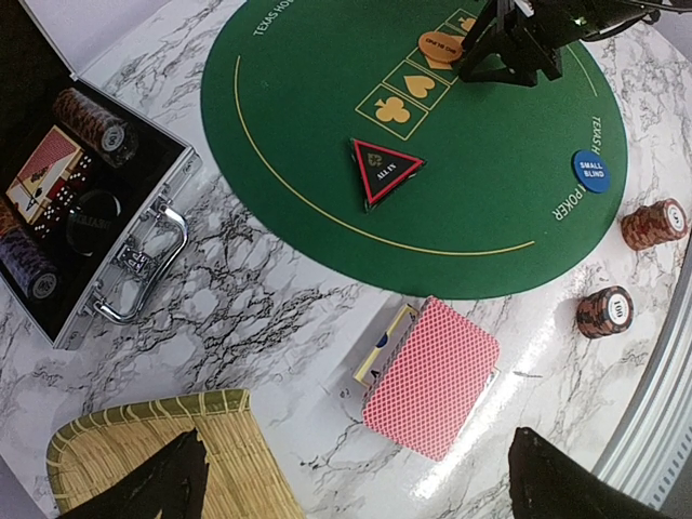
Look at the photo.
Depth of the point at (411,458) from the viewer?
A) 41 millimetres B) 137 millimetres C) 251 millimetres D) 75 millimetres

C

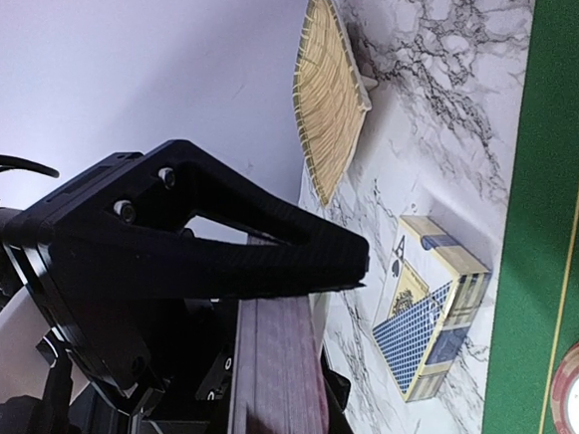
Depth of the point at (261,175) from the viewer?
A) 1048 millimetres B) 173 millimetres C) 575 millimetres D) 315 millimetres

C

